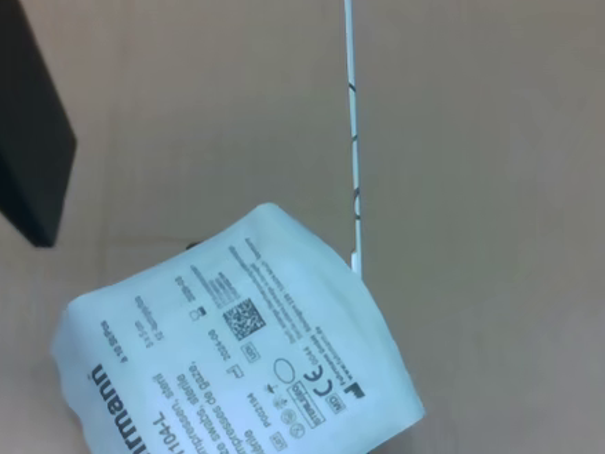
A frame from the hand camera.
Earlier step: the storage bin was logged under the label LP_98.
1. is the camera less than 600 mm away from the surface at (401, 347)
yes
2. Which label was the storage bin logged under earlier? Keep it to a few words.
Label LP_98
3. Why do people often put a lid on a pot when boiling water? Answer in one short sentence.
A lid traps heat so the water boils faster.
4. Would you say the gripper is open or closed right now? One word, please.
Unclear
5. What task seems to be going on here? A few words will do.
Possibly handling a medical packet
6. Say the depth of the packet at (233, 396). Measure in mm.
approx. 209 mm
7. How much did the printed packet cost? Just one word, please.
Unknown
